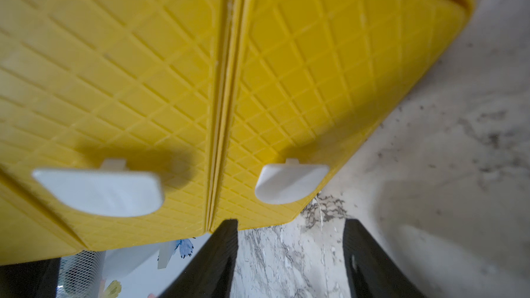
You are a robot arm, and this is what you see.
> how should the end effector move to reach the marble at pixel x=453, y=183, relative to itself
right 0.059 m, then up 0.038 m, then back 0.009 m
